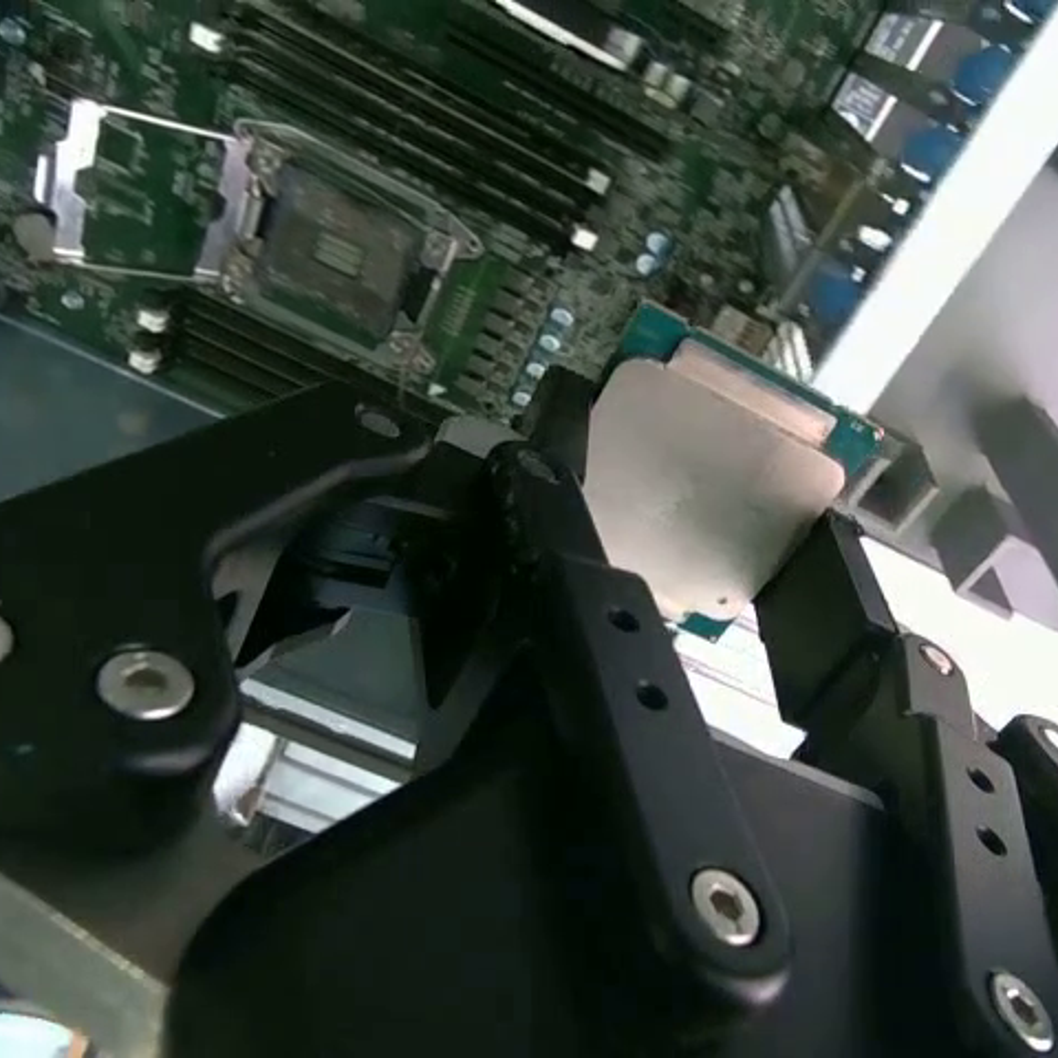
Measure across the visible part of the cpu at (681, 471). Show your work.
Real span ≈ 4.1 cm
Endpoints: (590, 419), (798, 538)
Span in the image = √((798 - 590)² + (538 - 419)²) = 240 px
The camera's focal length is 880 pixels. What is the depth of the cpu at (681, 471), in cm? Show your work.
Depth = focal length · real span / span in the image = 880 · 4.1 / 240 = 15.0 cm
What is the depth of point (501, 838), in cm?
6.8
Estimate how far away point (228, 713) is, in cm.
6.2
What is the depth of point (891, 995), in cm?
7.0
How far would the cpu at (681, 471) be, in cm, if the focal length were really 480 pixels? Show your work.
Depth = focal length · real span / span in the image = 480 · 4.1 / 240 = 8.2 cm
